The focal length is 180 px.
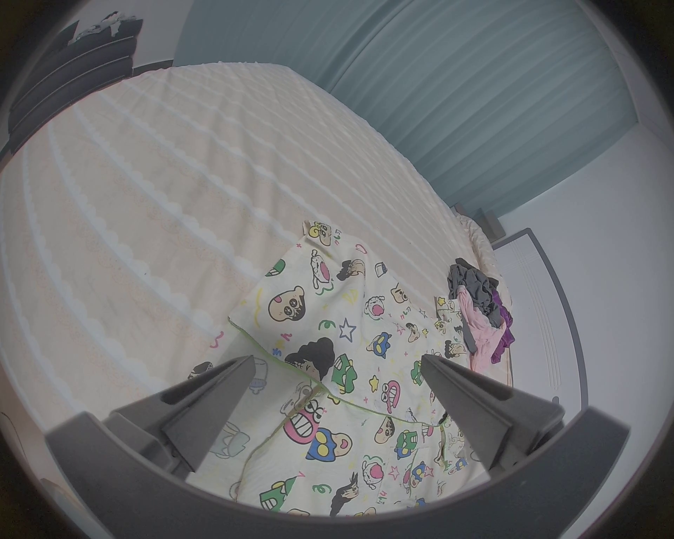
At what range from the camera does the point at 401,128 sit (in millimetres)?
1035

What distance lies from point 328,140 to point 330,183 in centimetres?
21.5

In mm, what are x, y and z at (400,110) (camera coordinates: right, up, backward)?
(435, 1069, -939)

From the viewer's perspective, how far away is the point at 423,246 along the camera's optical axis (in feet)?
1.679

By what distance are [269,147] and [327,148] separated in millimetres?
186

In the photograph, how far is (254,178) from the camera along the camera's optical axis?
25.5 cm

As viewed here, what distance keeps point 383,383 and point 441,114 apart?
1.503 meters

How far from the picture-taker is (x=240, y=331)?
16.8 centimetres

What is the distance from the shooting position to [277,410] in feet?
0.493

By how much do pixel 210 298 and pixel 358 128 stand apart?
880mm

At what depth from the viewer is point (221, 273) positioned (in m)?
0.180

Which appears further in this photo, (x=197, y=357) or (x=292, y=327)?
(x=292, y=327)

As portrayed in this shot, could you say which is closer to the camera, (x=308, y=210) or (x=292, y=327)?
(x=292, y=327)

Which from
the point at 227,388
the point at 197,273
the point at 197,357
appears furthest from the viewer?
the point at 197,273

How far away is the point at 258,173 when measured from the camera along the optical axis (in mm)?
264

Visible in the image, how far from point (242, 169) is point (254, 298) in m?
0.208

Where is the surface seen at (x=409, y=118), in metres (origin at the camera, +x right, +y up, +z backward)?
(0.500, 1.027, -0.964)

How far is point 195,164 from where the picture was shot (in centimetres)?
20.2

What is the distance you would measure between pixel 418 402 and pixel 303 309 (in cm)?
26.4

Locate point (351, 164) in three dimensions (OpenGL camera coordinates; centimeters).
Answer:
(4.3, 29.7, -46.9)

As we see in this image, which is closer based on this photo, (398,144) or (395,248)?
(395,248)

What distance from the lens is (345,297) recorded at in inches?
9.84

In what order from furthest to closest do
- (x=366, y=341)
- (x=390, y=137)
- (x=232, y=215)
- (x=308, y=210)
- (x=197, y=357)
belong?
(x=390, y=137)
(x=308, y=210)
(x=366, y=341)
(x=232, y=215)
(x=197, y=357)
